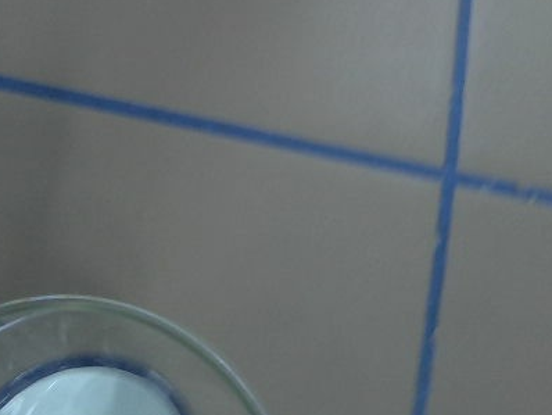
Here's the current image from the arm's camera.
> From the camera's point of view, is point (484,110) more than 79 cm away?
nope
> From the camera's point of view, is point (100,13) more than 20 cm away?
yep
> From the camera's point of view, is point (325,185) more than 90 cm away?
nope
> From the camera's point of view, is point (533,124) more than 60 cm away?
nope
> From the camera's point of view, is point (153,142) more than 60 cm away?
nope
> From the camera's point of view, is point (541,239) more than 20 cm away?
yep
